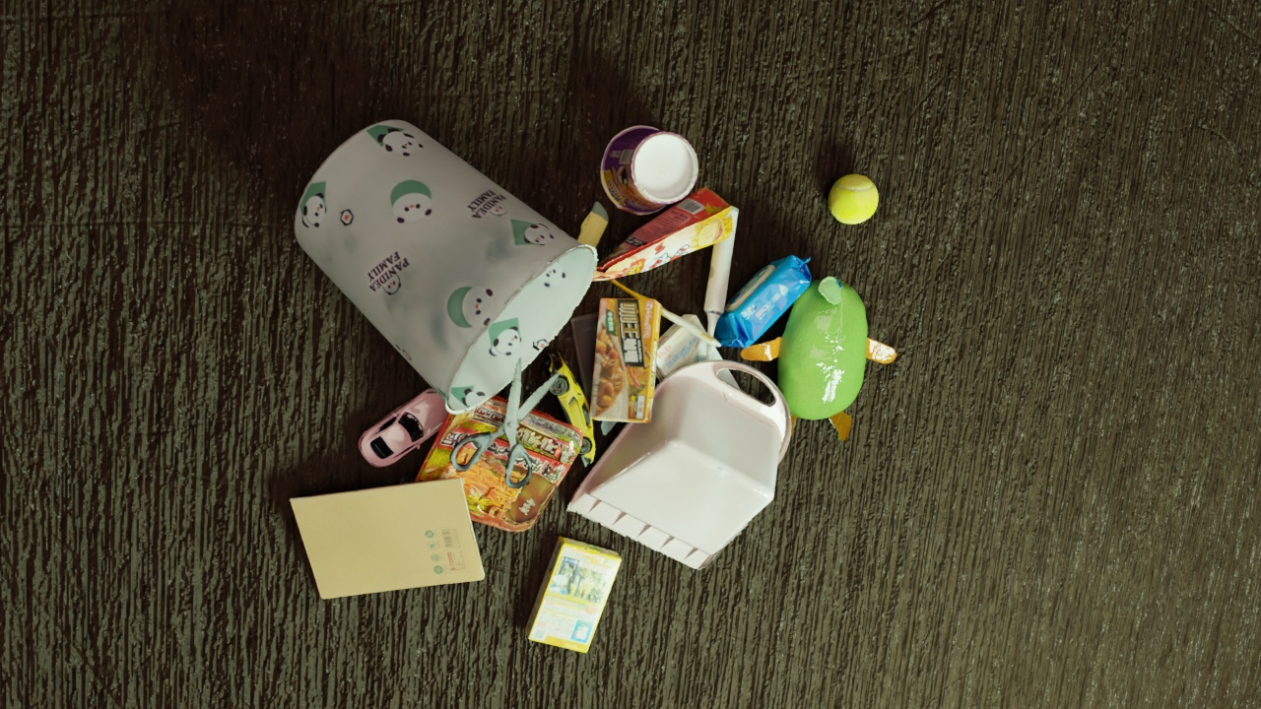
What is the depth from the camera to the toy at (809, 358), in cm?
121.3
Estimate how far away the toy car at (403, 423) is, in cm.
111.0
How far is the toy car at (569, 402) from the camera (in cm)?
114.6
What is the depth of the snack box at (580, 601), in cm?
120.9
